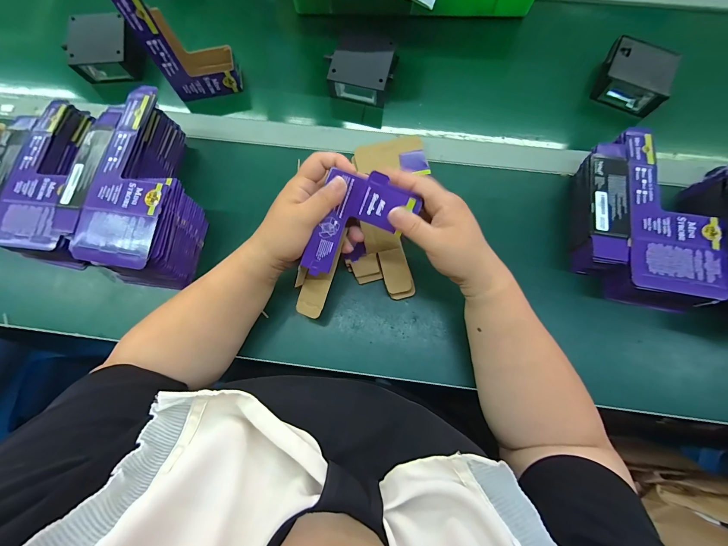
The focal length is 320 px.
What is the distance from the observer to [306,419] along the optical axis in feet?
0.829

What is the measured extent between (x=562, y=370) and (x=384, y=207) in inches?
9.26

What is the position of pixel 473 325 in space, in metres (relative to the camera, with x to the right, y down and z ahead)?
(0.114, 0.055, 0.335)

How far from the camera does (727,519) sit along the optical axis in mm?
351

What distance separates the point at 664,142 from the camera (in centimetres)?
100.2

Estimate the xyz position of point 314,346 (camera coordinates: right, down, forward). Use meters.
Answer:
(-0.061, 0.089, 0.390)

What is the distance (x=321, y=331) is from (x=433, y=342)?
137 mm

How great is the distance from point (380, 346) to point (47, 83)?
120.5 cm

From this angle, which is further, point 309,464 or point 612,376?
point 612,376

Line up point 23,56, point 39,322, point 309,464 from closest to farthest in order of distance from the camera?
point 309,464 < point 39,322 < point 23,56

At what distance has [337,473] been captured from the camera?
21.3cm

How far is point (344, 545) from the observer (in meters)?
0.199

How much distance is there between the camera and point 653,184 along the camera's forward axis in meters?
0.381

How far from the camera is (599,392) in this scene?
37.6cm

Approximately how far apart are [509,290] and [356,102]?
0.367 metres

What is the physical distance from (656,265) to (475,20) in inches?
17.98

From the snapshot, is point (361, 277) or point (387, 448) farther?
point (361, 277)

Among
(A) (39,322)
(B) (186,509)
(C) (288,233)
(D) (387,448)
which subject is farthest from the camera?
(A) (39,322)

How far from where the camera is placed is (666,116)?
3.154 ft

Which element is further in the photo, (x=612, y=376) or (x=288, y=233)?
(x=612, y=376)

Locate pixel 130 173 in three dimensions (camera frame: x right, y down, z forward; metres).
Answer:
(-0.272, -0.116, 0.374)

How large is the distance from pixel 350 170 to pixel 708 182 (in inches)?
17.98

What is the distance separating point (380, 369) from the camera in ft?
1.240
